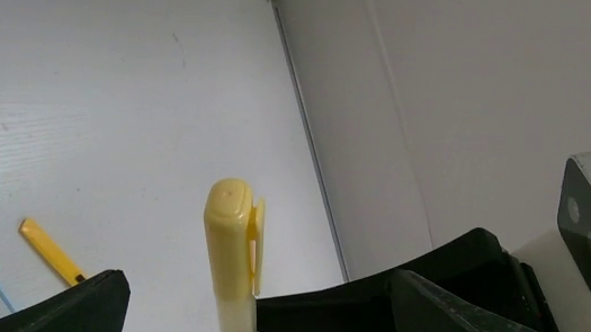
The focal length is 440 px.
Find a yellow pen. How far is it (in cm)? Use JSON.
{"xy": [30, 230], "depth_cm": 36.7}
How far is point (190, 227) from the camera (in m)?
0.52
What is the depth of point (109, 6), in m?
0.47
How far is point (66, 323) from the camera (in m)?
0.11
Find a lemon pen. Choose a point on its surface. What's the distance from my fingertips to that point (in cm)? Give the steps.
Where the fingertips would meet: at (258, 278), depth: about 14.9 cm
Lemon pen: at (233, 218), depth: about 14.3 cm
Forward = object depth - fingertip depth = 14.3 - 14.9 = -0.6 cm
Right of the fingertips: about -0.8 cm
Down from the fingertips: about -2.0 cm
Total distance = sqrt(forward^2 + right^2 + down^2) = sqrt((-0.6)^2 + (-0.8)^2 + (-2.0)^2) = 2.2 cm
